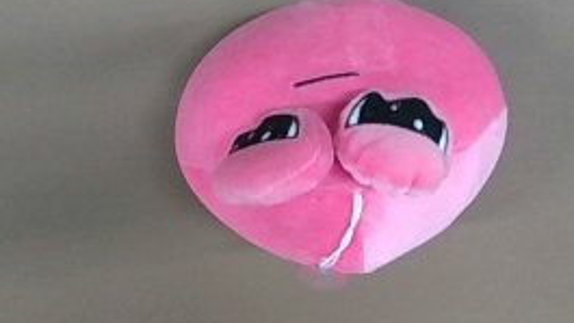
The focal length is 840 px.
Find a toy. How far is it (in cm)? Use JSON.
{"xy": [343, 122], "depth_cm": 39.4}
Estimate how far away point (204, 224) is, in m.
0.581
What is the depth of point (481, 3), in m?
0.542
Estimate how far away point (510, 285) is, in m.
0.585
